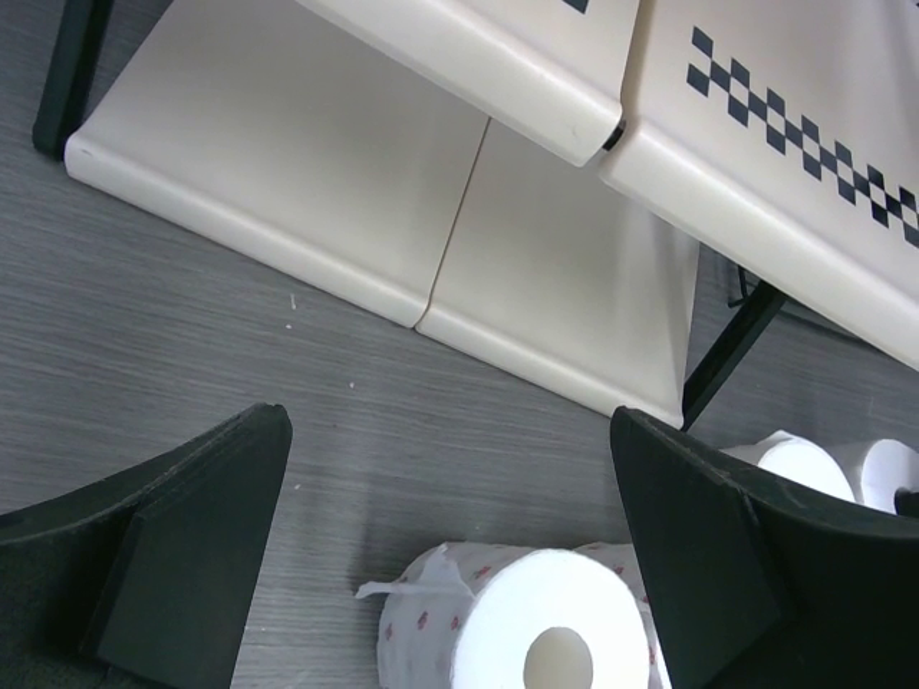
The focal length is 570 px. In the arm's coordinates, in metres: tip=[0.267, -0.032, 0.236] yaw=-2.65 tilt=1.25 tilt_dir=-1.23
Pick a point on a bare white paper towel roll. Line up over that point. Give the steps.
Bare white paper towel roll: at (879, 467)
Spot straight below the gripper: (299, 491)
Error right in the image ~ 0.411 m
Error up in the image ~ 0.023 m
Image right, in the arm's axes = (cos(yaw), sin(yaw)) = (cos(-2.65), sin(-2.65)) = (-0.882, -0.472)
Image up, in the arm's axes = (-sin(yaw), cos(yaw)) = (0.472, -0.882)
Move = error right * image right + error up * image up = 0.411 * (-0.882, -0.472) + 0.023 * (0.472, -0.882) = (-0.352, -0.214) m
Goal = tip + move = (0.267, -0.032) + (-0.352, -0.214) = (-0.085, -0.246) m
Length of the move = sqrt((-0.352)**2 + (-0.214)**2) = 0.412 m
Lined up to begin with (within 0.02 m)? 0.412 >= 0.02, so no
